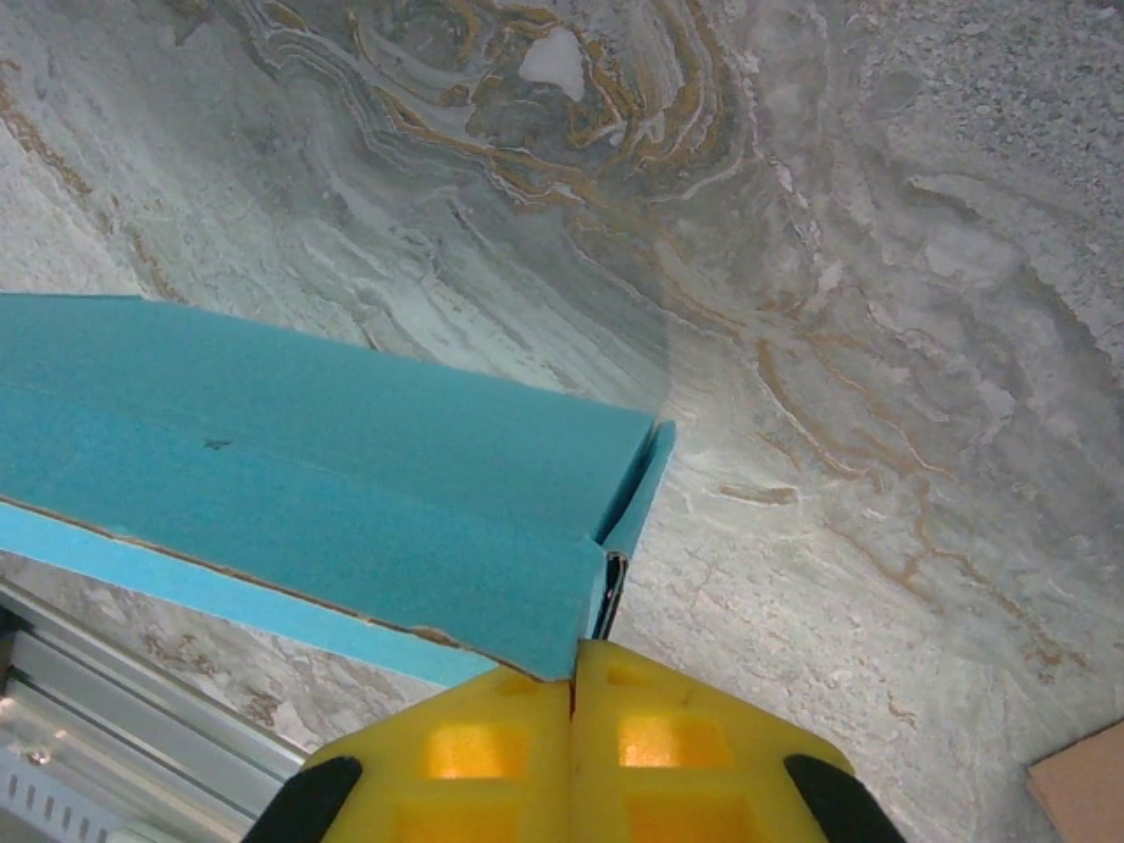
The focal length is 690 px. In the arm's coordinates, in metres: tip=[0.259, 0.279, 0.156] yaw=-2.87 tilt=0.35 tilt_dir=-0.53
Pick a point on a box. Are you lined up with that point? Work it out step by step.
Box: pixel (478, 569)
Spot straight below the gripper: (671, 454)
Error right in the image ≈ -0.017 m
Error up in the image ≈ 0.011 m (measured in the arm's xy plane; from this camera angle, the point appears below the landing spot)
Image right, in the arm's axes = (cos(yaw), sin(yaw)) = (cos(-2.87), sin(-2.87)) = (-0.963, -0.268)
Image up, in the arm's axes = (-sin(yaw), cos(yaw)) = (0.268, -0.963)
Move = error right × image right + error up × image up = -0.017 × (-0.963, -0.268) + 0.011 × (0.268, -0.963) = (0.019, -0.006) m
Target = tip + move = (0.259, 0.279) + (0.019, -0.006) = (0.278, 0.273) m
Distance to move = √(0.019² + (-0.006)²) = 0.01992 m
Lined up (within 0.02 m)? 0.01992 < 0.02, so yes
